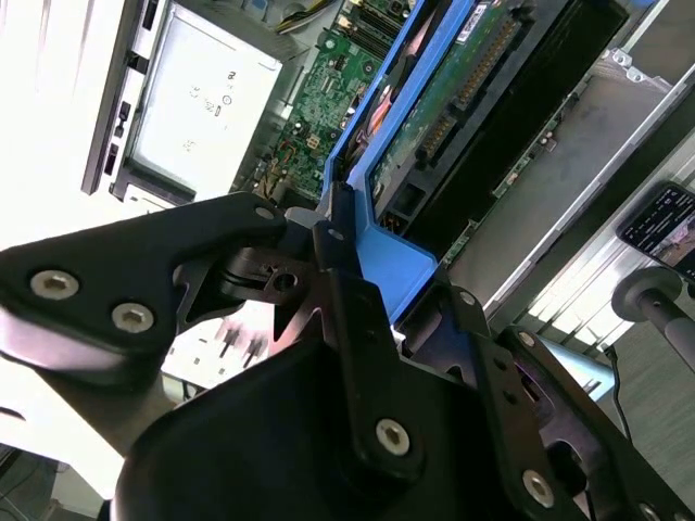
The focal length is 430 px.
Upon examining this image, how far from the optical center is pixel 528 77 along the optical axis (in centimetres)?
11.8

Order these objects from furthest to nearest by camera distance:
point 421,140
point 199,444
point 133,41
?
point 133,41
point 421,140
point 199,444

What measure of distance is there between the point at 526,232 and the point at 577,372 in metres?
0.308

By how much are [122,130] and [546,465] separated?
12.94 inches

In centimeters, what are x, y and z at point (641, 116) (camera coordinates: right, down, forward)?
(20.7, -9.9, 29.8)

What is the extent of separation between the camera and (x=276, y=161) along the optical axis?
466 mm

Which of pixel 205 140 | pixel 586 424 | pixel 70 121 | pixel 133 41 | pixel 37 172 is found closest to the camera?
pixel 586 424

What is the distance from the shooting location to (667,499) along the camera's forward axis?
85 millimetres

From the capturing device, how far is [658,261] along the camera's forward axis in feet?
1.663

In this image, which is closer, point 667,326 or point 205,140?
point 205,140

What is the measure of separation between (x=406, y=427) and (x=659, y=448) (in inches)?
96.48

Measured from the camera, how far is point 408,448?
66mm

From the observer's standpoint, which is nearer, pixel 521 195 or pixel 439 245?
pixel 439 245

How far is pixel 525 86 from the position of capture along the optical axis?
119 mm

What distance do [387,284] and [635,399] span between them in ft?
6.924

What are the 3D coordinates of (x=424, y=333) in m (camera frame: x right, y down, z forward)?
(0.023, 0.023, 0.129)

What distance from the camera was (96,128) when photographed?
0.995ft

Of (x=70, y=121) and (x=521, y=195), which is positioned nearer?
(x=521, y=195)

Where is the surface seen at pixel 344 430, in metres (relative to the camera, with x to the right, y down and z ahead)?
(0.000, 0.026, 0.065)

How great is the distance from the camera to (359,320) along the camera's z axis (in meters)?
0.087

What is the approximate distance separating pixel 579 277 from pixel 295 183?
1.213 ft

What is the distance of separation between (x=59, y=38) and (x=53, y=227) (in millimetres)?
231

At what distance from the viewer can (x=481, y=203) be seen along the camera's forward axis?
0.135 metres
